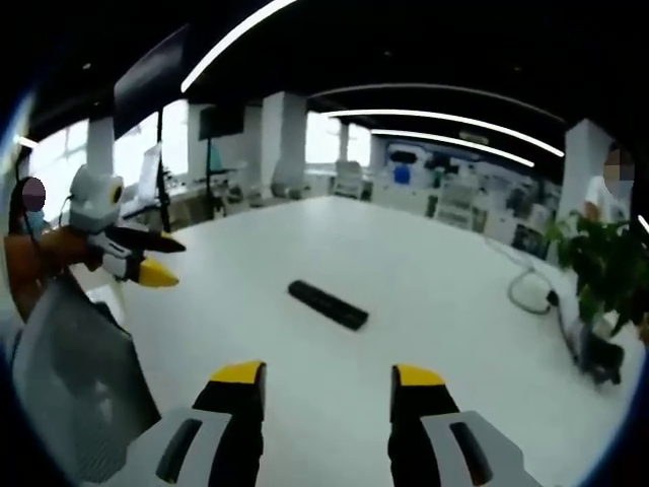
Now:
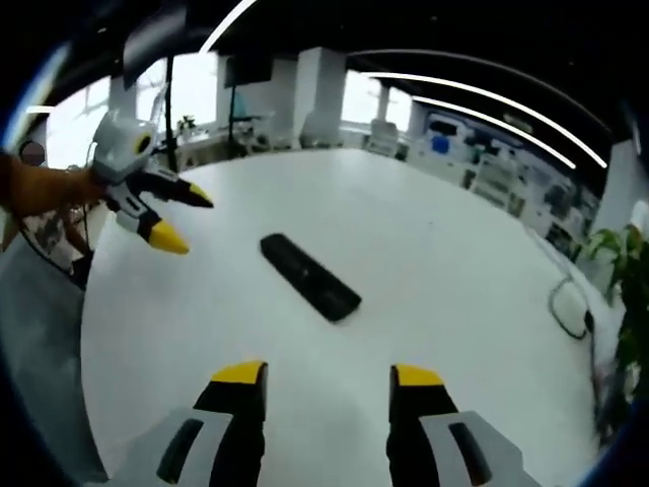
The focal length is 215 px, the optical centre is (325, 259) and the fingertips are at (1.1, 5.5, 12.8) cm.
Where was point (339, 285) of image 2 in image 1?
[343, 304]
